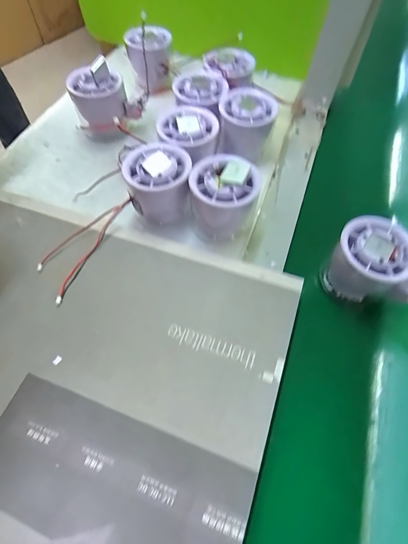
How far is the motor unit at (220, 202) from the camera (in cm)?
25.7
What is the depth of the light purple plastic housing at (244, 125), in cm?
31.5
